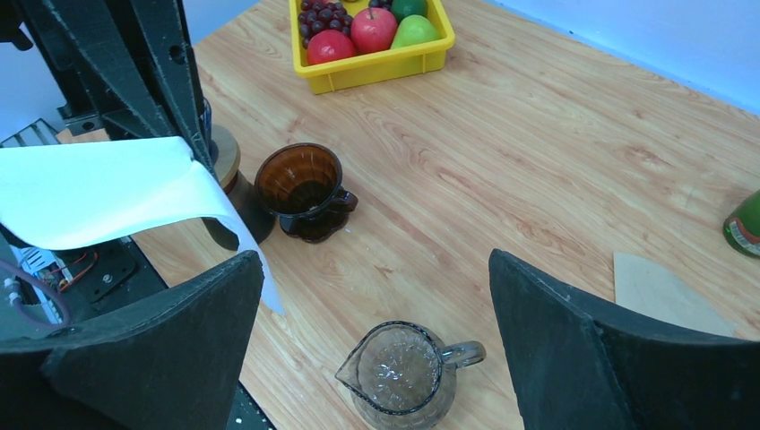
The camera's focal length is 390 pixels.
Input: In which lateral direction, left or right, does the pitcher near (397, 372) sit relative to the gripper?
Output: Right
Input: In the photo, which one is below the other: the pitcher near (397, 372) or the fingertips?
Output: The pitcher near (397, 372)
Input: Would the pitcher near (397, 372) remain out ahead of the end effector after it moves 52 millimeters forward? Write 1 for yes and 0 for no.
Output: 0
